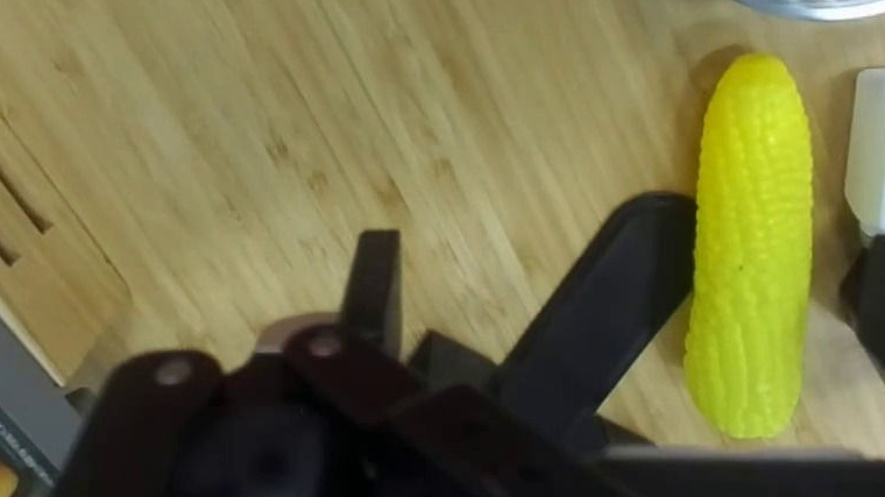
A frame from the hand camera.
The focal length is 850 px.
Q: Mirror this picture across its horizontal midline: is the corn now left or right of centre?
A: right
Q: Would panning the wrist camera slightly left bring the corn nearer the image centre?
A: no
